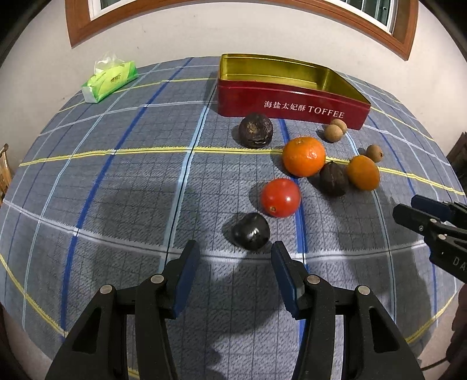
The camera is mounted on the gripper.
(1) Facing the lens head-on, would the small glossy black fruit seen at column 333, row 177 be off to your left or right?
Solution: Left.
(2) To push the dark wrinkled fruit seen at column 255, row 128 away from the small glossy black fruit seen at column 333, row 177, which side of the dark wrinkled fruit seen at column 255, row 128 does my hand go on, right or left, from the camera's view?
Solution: Right.
